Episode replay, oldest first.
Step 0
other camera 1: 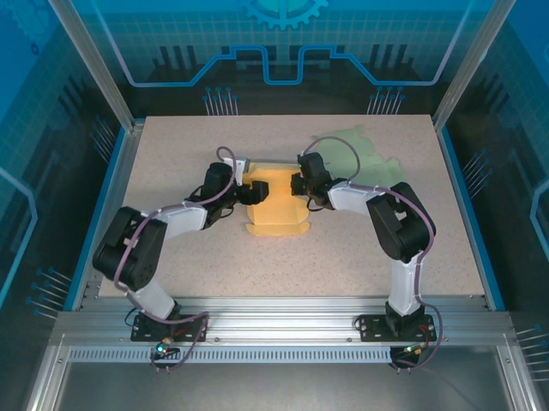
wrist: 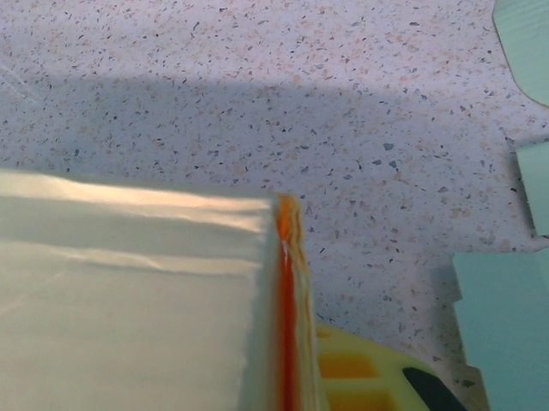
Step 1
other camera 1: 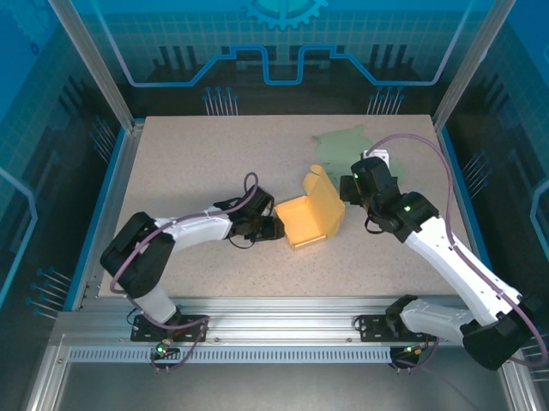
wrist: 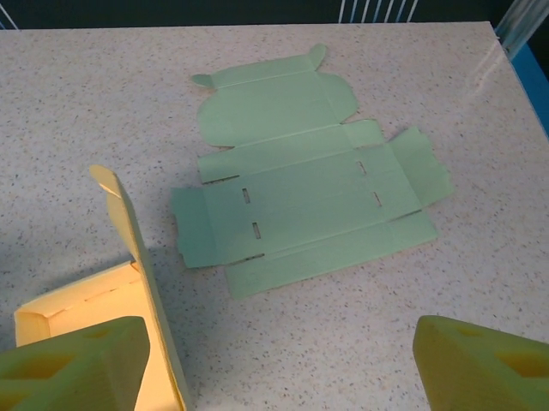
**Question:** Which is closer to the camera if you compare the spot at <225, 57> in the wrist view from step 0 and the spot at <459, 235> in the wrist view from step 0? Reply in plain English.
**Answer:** Of the spot at <225, 57> in the wrist view from step 0 and the spot at <459, 235> in the wrist view from step 0, the one in front from the camera's view is the spot at <459, 235> in the wrist view from step 0.

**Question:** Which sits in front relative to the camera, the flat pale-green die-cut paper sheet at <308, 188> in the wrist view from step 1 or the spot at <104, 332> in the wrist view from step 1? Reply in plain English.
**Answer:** In the comparison between the flat pale-green die-cut paper sheet at <308, 188> in the wrist view from step 1 and the spot at <104, 332> in the wrist view from step 1, the closer to the camera is the spot at <104, 332> in the wrist view from step 1.

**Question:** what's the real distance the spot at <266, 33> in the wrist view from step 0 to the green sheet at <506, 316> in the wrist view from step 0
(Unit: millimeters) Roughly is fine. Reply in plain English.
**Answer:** The vector from the spot at <266, 33> in the wrist view from step 0 to the green sheet at <506, 316> in the wrist view from step 0 has a length of 175mm.

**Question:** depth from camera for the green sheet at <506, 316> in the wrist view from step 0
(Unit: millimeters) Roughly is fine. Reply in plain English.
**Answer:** By my estimate, the green sheet at <506, 316> in the wrist view from step 0 is 115mm from the camera.

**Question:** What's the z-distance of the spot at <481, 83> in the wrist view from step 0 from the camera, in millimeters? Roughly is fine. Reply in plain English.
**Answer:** Looking through the camera, the spot at <481, 83> in the wrist view from step 0 is about 148mm away.

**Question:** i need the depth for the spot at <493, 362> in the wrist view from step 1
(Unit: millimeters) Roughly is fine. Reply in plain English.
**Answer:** The camera depth at the spot at <493, 362> in the wrist view from step 1 is 65mm.

